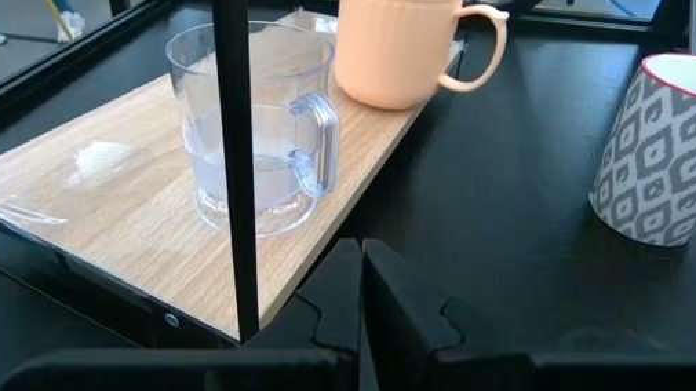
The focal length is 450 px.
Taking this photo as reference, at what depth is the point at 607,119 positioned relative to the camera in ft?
1.49

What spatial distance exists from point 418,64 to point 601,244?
0.17 m

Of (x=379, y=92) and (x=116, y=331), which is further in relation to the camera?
(x=379, y=92)

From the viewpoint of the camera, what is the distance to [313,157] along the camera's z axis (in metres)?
0.18

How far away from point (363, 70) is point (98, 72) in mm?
315

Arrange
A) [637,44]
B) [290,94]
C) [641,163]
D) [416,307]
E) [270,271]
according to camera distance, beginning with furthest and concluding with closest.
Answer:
[637,44] > [641,163] > [270,271] > [290,94] > [416,307]

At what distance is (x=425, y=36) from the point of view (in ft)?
0.93

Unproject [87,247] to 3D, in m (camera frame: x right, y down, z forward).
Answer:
(-0.120, 0.024, 0.198)

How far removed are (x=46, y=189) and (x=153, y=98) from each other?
11.6 cm

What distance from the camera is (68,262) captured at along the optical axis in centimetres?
19.3

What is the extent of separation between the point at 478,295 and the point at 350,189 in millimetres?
94

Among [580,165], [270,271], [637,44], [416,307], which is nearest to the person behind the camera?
[416,307]

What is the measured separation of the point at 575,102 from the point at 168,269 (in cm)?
45.0

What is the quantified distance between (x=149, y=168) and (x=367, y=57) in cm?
15.2

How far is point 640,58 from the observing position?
612 mm

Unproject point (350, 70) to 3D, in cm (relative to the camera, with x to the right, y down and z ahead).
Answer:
(0.1, -8.5, 30.2)

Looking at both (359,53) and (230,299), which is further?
(359,53)

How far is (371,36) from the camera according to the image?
0.28 metres

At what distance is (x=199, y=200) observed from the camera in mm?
227

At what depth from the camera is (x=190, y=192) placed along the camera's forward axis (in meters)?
0.24

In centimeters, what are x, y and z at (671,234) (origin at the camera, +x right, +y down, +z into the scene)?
(20.8, 2.5, 29.9)

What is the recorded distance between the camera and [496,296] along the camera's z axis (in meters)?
0.26

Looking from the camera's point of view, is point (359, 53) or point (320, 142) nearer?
point (320, 142)
